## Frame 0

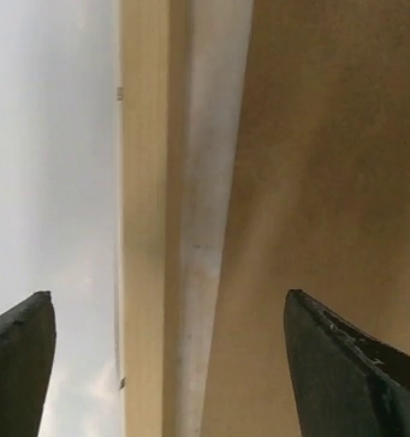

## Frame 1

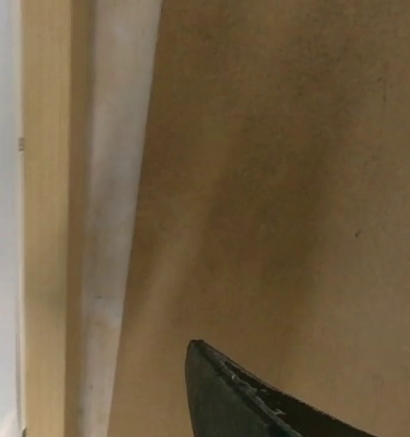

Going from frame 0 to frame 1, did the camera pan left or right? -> Right
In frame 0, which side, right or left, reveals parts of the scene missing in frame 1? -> Left
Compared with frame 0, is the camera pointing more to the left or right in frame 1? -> Right
